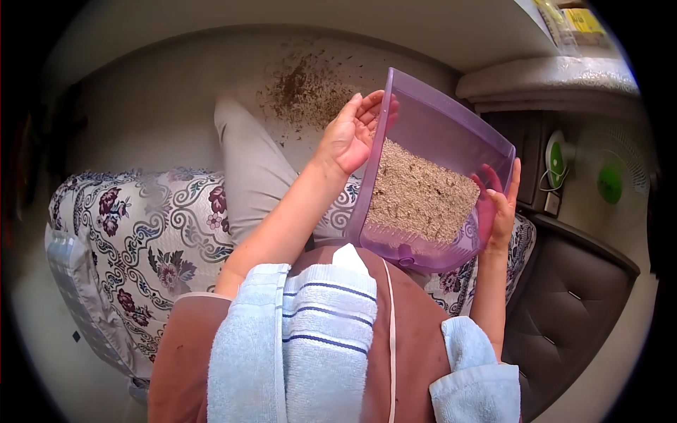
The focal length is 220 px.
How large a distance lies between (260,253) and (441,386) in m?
0.242

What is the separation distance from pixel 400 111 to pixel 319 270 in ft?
0.779

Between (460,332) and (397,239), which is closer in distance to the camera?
(460,332)

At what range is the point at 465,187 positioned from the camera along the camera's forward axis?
312 mm

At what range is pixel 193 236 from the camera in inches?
16.55

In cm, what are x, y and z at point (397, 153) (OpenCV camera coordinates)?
(9.1, -10.0, 28.9)

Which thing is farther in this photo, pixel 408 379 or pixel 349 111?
pixel 349 111

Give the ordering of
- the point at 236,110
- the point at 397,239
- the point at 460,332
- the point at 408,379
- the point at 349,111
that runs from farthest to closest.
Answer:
the point at 236,110, the point at 397,239, the point at 349,111, the point at 460,332, the point at 408,379

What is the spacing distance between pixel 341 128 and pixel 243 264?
0.209 m

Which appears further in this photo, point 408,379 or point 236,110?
point 236,110

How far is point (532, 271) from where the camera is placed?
0.680 metres

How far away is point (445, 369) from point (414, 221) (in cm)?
22.9

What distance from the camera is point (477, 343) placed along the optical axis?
156 millimetres

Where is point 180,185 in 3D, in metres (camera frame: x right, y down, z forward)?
(-0.371, -0.091, 0.426)

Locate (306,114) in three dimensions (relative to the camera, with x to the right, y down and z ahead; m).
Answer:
(-0.104, -0.431, 0.783)

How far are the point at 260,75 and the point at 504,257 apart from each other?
37.66 inches

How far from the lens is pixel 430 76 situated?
30.35 inches

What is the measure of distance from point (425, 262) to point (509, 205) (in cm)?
17.8

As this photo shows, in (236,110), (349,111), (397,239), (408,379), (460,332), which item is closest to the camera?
(408,379)

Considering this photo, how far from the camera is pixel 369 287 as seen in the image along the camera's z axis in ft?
0.556

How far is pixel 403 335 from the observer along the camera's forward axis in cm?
17.7

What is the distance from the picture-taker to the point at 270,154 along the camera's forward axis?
0.424 meters

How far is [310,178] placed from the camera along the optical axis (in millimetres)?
265
